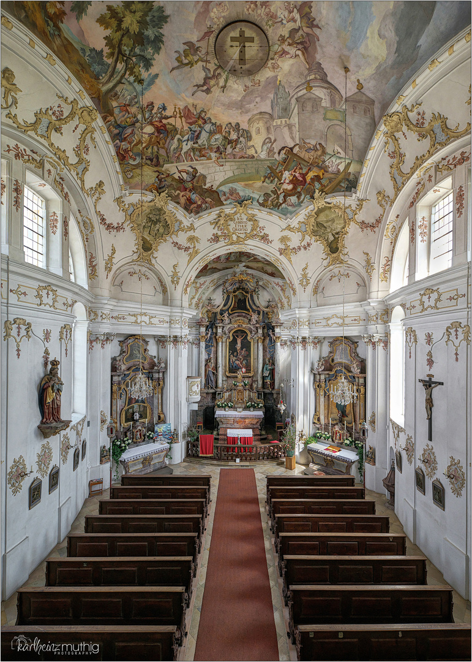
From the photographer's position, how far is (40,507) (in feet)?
25.7

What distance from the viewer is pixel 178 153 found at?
11492 millimetres

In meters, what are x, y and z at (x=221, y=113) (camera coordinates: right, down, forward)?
(-0.47, -6.90, 10.40)

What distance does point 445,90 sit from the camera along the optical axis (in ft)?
24.7

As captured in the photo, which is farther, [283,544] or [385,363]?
[385,363]

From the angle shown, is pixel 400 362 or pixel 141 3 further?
pixel 400 362

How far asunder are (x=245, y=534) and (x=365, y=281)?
10.1m

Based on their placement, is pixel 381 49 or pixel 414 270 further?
pixel 414 270

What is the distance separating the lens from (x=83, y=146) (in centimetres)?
950

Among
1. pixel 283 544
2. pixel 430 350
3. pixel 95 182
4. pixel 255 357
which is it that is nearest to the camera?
pixel 283 544

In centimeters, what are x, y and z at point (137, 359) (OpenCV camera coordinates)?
(-428, 124, 1421)

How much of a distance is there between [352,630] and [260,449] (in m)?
11.2

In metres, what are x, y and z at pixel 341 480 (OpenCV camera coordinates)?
(3.42, 4.83, 10.55)

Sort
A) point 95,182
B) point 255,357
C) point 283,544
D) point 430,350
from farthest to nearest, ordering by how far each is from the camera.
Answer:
point 255,357
point 95,182
point 430,350
point 283,544

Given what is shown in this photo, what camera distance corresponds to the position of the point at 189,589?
6027 millimetres

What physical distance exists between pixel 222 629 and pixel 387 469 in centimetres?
846

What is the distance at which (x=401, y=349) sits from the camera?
12102 millimetres

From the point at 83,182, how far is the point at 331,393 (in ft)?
40.8

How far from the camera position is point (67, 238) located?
9469 mm

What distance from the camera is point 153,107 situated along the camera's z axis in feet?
32.4

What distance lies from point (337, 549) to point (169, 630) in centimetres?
379

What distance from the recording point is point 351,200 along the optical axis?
12453mm

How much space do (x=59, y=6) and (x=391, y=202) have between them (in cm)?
1027
